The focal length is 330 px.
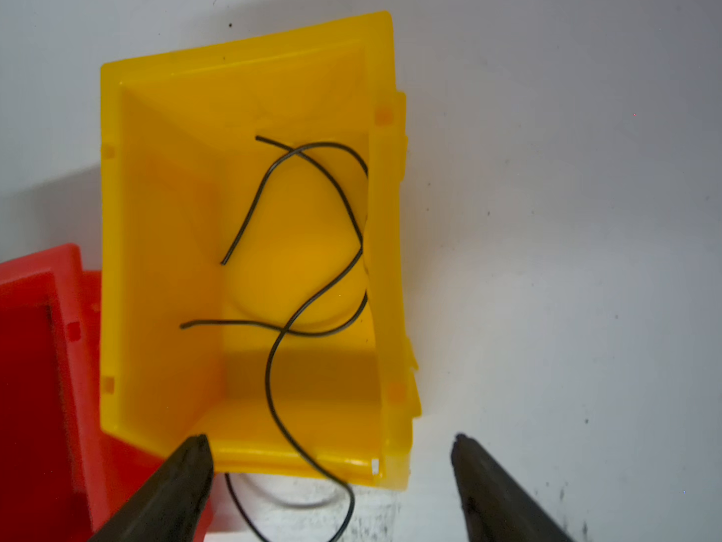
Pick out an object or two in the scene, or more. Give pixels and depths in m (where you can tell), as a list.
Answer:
- yellow plastic bin (163,227): 0.148 m
- black cable (308,305)

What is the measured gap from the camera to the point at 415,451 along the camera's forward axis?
0.19m

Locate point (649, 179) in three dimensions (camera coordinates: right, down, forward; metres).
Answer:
(0.142, -0.043, 0.184)

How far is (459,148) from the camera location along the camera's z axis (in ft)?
0.63

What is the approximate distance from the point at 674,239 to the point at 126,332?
25.8cm

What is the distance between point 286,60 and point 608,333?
19.6 cm

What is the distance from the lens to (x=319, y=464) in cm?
14.8

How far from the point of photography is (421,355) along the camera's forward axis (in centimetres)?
19.2

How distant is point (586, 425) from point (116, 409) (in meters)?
0.22

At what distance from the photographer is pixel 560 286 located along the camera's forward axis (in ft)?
0.61

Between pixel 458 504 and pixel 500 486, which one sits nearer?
pixel 500 486

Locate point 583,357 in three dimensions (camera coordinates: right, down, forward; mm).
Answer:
(112, 41, 186)

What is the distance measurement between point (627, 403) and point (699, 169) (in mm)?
112

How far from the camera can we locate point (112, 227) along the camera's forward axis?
12.7 centimetres

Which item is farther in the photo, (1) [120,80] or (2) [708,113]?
(2) [708,113]

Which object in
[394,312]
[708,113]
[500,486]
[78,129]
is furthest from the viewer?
[78,129]

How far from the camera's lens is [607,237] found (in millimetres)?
185

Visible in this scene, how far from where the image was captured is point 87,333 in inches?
5.07
